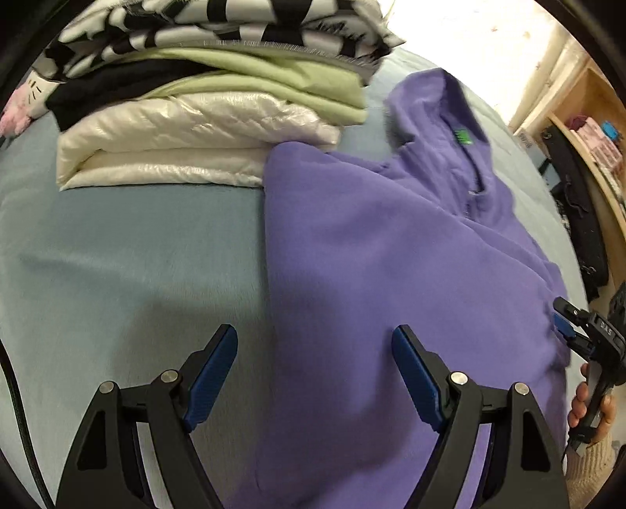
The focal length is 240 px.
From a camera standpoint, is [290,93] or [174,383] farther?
[290,93]

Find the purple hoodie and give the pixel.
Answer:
(391,274)

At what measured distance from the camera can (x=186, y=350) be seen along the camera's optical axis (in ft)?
0.384

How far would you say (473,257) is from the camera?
162 millimetres

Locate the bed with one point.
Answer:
(117, 255)

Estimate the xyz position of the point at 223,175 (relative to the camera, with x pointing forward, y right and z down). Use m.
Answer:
(0.162, -0.066, -0.066)

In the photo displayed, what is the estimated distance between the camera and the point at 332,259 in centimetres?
12.6

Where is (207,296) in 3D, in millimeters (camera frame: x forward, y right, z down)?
(133, -62, 18)

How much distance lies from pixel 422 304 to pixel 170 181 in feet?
0.657

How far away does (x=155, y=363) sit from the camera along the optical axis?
10.8cm

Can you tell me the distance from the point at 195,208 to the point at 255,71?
102mm

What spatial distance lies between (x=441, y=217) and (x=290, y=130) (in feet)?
0.404

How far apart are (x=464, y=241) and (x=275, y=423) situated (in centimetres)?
18.4

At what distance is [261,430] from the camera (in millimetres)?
110

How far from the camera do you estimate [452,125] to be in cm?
32.5

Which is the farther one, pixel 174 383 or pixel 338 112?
pixel 338 112

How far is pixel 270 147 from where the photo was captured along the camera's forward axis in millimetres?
149

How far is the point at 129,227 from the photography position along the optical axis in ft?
0.443

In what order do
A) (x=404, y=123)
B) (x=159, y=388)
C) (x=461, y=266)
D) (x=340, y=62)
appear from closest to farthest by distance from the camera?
(x=159, y=388) → (x=340, y=62) → (x=461, y=266) → (x=404, y=123)
